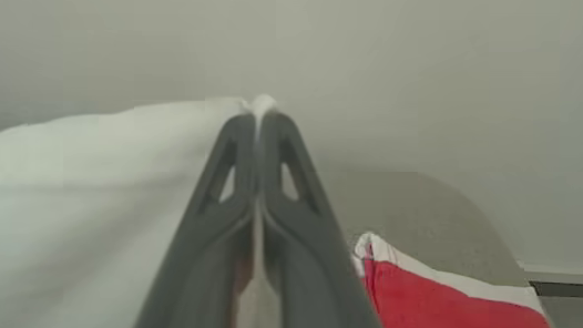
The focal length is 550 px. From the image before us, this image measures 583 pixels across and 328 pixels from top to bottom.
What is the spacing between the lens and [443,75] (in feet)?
1.934

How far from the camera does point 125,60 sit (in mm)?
537

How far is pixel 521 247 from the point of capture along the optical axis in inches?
30.67

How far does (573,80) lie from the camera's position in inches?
24.09

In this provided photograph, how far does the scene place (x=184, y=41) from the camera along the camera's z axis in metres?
0.531

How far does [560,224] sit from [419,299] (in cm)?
52.0

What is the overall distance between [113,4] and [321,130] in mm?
259

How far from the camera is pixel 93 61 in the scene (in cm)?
53.5

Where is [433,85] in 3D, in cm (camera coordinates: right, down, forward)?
(15.7, -8.7, 59.6)

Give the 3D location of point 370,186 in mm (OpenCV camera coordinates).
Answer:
(72, 19, 497)

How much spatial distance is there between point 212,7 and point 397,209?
25.6cm

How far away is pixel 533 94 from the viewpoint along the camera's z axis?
0.618 metres

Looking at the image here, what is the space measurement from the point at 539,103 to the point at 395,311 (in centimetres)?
41.1

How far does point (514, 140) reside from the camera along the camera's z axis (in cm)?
65.8

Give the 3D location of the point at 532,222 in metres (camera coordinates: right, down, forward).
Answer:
(0.326, 0.077, 0.750)

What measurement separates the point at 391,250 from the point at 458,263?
0.122 meters

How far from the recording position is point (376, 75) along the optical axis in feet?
1.904
